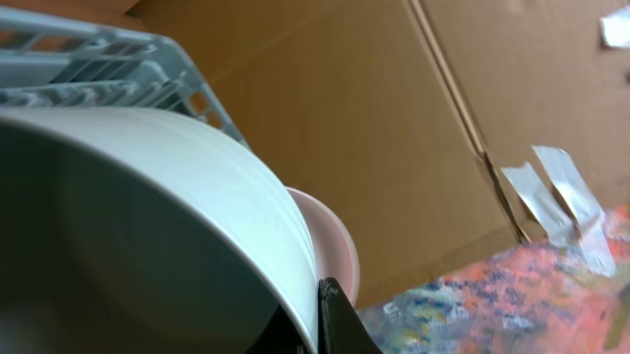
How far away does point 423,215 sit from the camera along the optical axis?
25.75 inches

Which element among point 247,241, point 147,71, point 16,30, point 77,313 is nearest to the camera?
point 247,241

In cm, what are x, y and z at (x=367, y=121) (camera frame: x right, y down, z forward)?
(9.9, -10.9, 61.7)

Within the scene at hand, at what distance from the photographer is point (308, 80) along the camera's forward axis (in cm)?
60.9

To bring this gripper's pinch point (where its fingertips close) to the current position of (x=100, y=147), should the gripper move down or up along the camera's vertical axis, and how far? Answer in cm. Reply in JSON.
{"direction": "up", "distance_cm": 4.0}

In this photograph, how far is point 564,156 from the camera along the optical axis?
0.603 m

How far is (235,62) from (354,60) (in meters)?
0.227

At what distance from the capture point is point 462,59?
1.884 ft

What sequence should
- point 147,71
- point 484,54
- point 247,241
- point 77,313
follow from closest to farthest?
point 247,241
point 77,313
point 147,71
point 484,54

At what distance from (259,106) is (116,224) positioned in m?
0.525

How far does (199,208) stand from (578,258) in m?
0.850

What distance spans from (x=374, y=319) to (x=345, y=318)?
73.2cm

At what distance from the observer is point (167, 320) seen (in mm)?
140

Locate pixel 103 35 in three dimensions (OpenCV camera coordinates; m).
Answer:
(-0.210, -0.141, 0.313)

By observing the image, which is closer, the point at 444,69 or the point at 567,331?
the point at 444,69

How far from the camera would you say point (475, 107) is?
593mm

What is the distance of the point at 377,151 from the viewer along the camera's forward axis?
62.9cm

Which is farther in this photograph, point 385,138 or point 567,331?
point 567,331

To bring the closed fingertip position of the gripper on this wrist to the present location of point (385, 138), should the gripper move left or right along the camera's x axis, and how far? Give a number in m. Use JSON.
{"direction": "right", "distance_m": 0.135}

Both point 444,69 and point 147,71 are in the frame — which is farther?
point 444,69

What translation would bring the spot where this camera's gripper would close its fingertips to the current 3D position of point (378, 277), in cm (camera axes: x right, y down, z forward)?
(13.6, 18.2, 59.5)

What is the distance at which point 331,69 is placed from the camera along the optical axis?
60.0 cm

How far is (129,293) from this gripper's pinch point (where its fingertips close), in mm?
91

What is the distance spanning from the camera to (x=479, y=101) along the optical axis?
58.9cm

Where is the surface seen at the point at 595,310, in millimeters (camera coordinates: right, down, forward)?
(613, 291, 696)

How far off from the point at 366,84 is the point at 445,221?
1.052 feet

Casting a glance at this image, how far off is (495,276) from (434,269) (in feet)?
0.456
